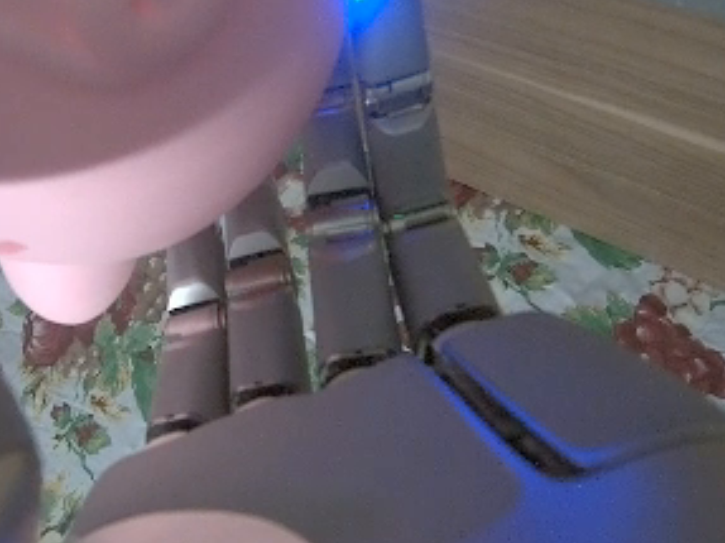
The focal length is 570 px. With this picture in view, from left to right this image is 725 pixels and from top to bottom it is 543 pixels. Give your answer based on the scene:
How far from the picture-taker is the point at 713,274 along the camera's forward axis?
52.5 centimetres

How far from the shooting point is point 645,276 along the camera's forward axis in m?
0.551

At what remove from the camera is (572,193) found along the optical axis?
19.91 inches

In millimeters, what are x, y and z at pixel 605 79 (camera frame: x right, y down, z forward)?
(139, -107, 378)

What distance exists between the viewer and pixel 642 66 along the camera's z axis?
1.172 feet

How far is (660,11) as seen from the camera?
12.64 inches

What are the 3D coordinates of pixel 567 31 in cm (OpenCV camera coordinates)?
(11.2, -12.7, 35.5)

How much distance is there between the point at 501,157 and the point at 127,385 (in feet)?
1.258

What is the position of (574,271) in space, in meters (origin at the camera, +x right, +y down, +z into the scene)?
(0.177, -0.001, 0.549)

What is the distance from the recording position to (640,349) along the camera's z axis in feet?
1.744

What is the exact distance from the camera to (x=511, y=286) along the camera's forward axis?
0.542 m

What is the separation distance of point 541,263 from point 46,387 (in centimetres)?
48.0

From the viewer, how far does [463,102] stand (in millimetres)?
455

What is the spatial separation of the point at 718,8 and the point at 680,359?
11.76 inches

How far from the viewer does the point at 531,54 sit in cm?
38.2
